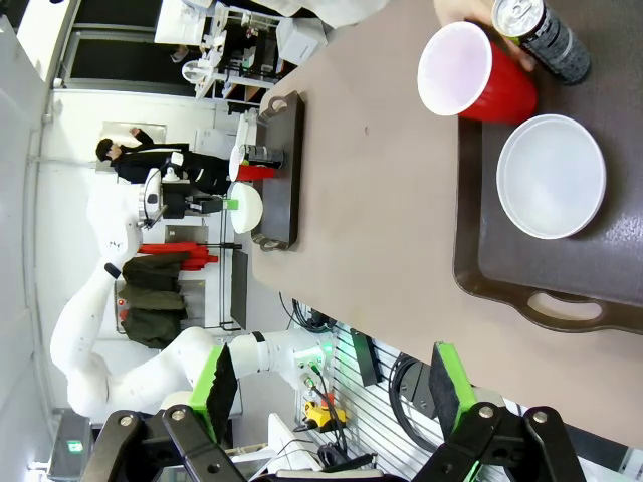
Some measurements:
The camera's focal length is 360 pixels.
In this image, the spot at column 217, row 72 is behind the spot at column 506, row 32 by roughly 2.43 m.
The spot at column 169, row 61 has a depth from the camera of 3.79 m.
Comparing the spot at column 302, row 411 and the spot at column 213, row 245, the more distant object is the spot at column 213, row 245.
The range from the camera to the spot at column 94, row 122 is 3.43 m.
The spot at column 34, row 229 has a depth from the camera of 3.25 m.
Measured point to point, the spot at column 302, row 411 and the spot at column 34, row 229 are 3.94 m apart.
